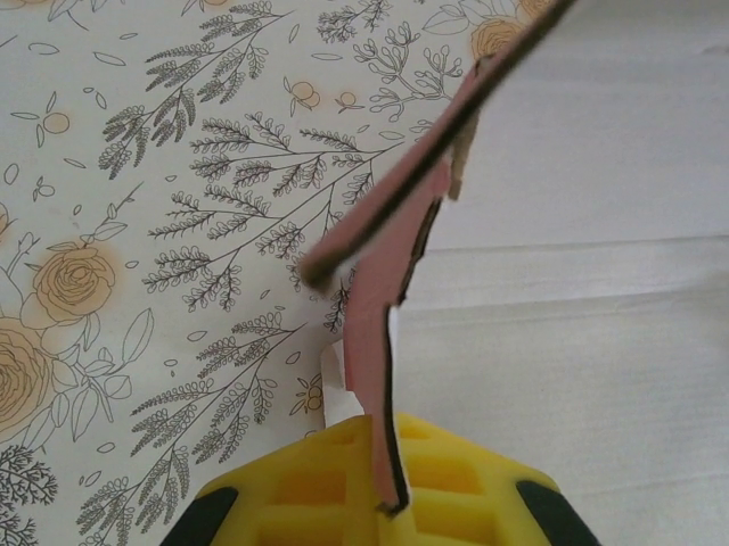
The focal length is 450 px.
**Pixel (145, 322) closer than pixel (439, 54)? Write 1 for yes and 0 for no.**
1

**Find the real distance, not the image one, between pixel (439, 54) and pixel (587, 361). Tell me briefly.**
My estimate is 6.2 inches.

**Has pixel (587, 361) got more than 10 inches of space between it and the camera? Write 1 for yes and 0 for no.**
0

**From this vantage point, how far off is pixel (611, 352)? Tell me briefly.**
The camera is 7.5 inches from pixel (611, 352).

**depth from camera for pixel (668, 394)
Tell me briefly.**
7.5 inches from the camera.

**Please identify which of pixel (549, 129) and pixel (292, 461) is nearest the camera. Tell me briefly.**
Pixel (292, 461), I think.

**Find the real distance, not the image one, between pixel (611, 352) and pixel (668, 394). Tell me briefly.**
Roughly 1.2 inches.

